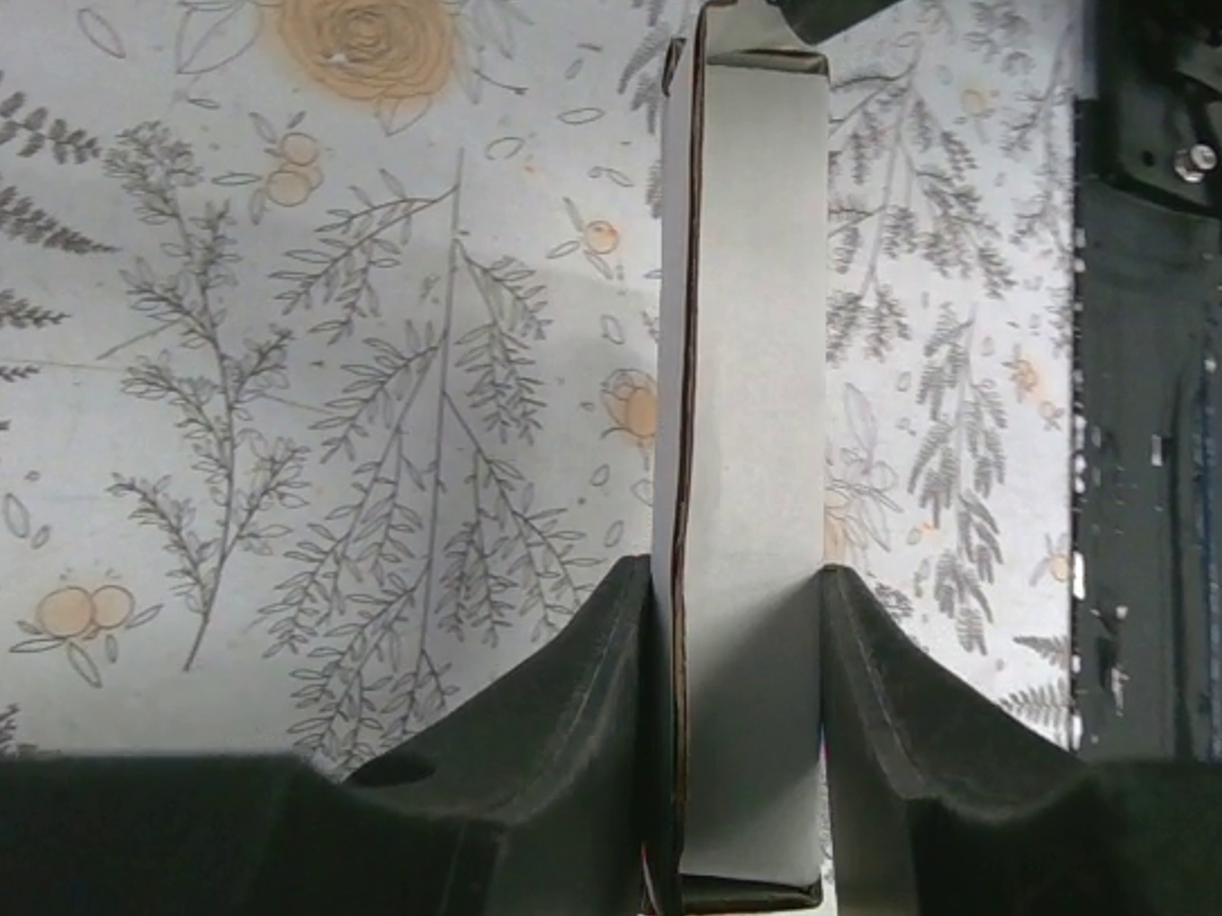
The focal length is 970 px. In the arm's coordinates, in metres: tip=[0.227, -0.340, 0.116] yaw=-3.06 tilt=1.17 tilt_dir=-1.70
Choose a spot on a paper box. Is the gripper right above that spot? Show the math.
Paper box: at (743, 131)
Spot straight below the gripper: (744, 579)
Gap right in the picture ~ -0.011 m
Gap up in the picture ~ 0.062 m
Picture right, in the arm's axes = (cos(yaw), sin(yaw)) = (cos(-3.06), sin(-3.06)) = (-0.997, -0.082)
Picture up, in the arm's axes = (-sin(yaw), cos(yaw)) = (0.082, -0.997)
Move = gap right * picture right + gap up * picture up = -0.011 * (-0.997, -0.082) + 0.062 * (0.082, -0.997) = (0.016, -0.061) m
New position = tip + move = (0.227, -0.340) + (0.016, -0.061) = (0.243, -0.401) m
Distance to move = sqrt(0.016**2 + (-0.061)**2) = 0.063 m
Lined up (within 0.02 m)? 0.063 >= 0.02, so no
